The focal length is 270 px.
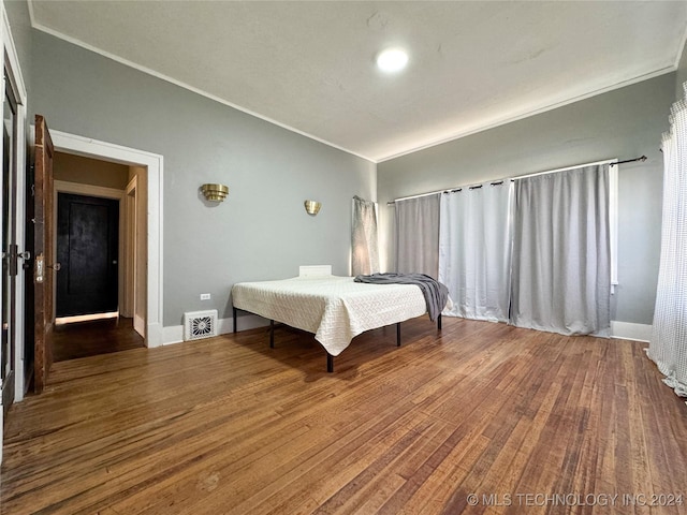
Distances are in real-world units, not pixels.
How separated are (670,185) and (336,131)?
359cm

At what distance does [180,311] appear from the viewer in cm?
293

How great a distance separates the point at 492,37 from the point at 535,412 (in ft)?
9.38

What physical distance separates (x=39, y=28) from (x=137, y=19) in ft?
2.85

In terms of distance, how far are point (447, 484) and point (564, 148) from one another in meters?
3.90

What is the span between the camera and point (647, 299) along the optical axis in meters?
2.78

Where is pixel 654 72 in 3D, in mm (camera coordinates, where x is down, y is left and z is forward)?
(-1892, -3175, 2760)

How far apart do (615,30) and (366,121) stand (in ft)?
8.12

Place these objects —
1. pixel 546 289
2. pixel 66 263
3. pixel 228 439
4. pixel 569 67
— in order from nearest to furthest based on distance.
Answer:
pixel 228 439, pixel 569 67, pixel 546 289, pixel 66 263

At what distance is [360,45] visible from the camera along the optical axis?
7.85 feet

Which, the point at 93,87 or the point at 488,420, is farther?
the point at 93,87

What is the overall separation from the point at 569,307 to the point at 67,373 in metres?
4.87

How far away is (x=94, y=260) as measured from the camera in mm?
4309

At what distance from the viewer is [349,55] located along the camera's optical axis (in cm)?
251

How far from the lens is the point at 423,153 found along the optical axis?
4652 mm

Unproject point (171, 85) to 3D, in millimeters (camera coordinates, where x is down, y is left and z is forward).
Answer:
(-1841, 1841, 2887)

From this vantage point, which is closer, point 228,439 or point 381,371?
point 228,439

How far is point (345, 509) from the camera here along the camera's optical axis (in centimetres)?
96

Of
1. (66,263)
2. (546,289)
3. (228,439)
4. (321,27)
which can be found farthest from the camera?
(66,263)

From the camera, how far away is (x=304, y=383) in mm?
1951

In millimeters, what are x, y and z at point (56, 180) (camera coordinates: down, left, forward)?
(-1055, 3947, 3713)

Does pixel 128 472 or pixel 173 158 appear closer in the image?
pixel 128 472

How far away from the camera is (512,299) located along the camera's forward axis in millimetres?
3605
